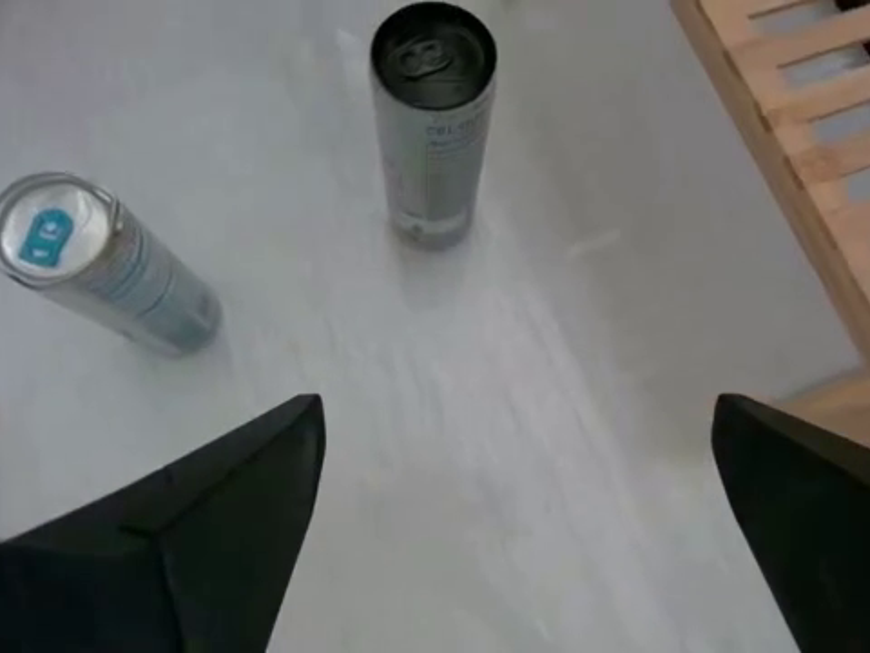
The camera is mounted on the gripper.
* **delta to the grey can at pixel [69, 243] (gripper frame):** 17.9 centimetres left; 0.2 centimetres up; 14.6 centimetres forward
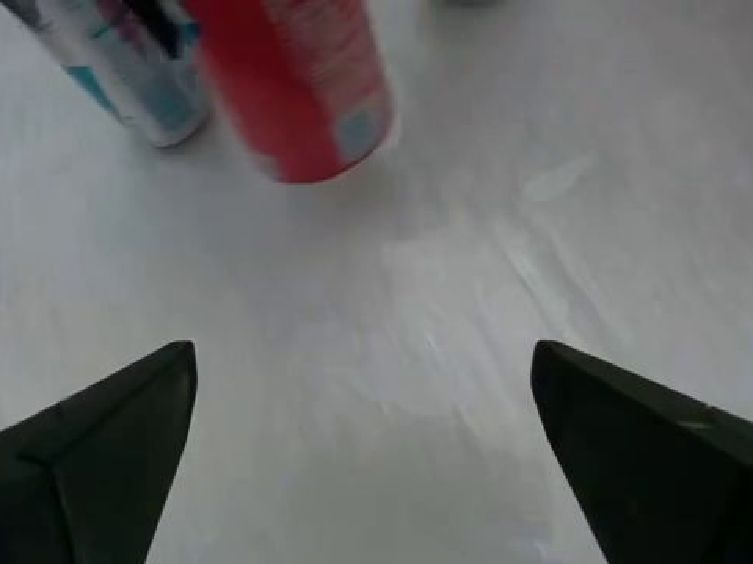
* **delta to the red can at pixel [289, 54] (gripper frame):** 2.2 centimetres left; 6.8 centimetres up; 9.6 centimetres forward
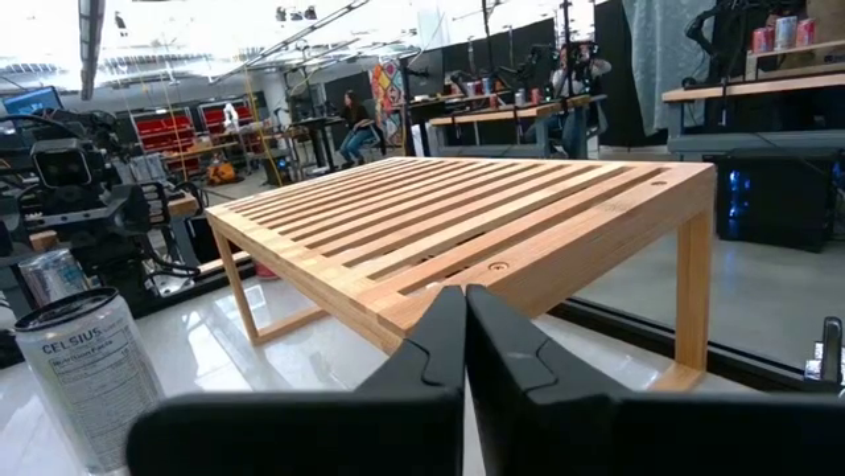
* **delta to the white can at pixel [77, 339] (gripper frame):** 22.2 centimetres left; 9.3 centimetres down; 12.5 centimetres forward
